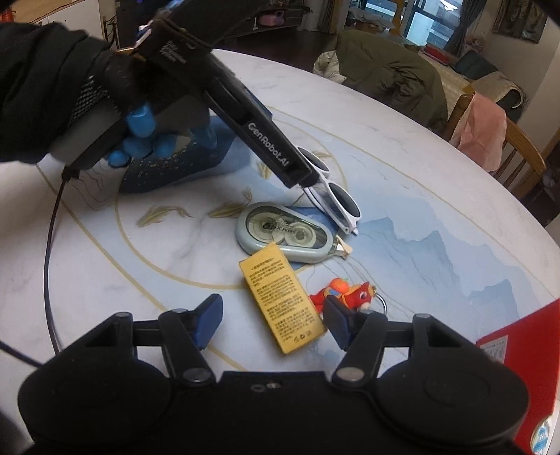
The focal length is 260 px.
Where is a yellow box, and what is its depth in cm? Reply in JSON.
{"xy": [282, 301], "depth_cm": 16.9}
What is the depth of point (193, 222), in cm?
23.3
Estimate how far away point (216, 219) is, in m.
0.237
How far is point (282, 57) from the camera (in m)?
2.423
